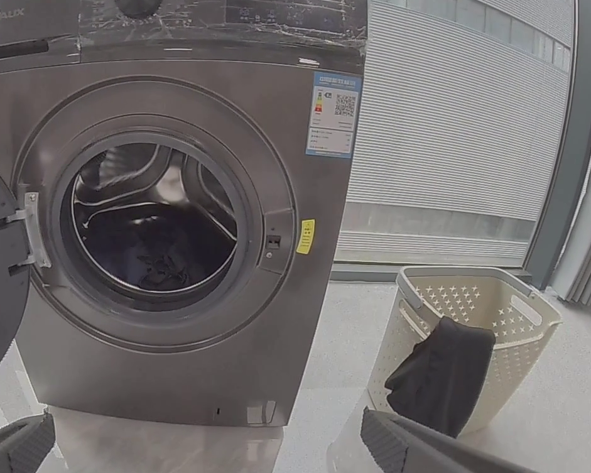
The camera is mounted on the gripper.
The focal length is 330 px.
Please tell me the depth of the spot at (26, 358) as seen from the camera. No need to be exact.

Close to 49 centimeters.

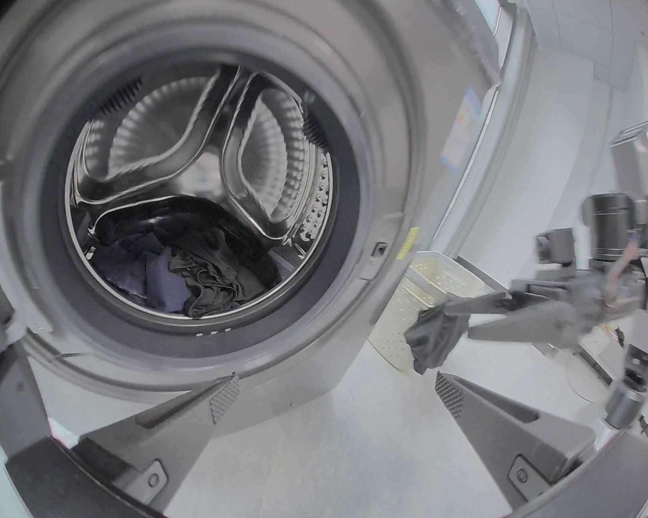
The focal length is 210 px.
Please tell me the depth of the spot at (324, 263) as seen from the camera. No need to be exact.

Close to 28 centimeters.

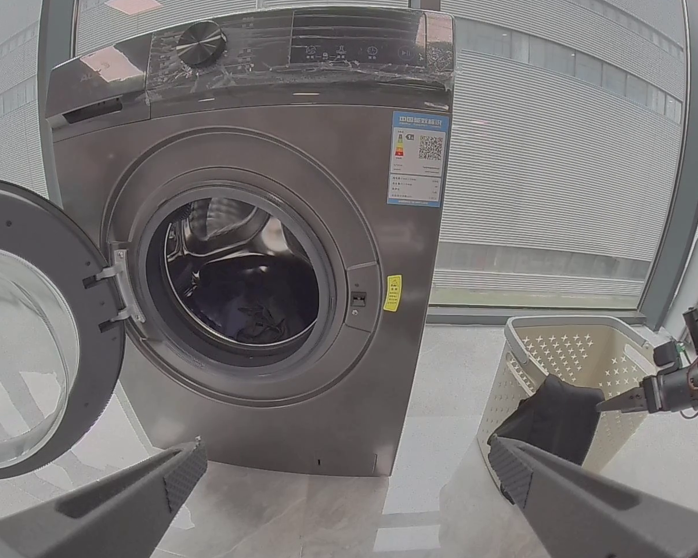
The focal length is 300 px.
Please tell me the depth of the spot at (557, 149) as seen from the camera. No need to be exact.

Close to 103 centimeters.

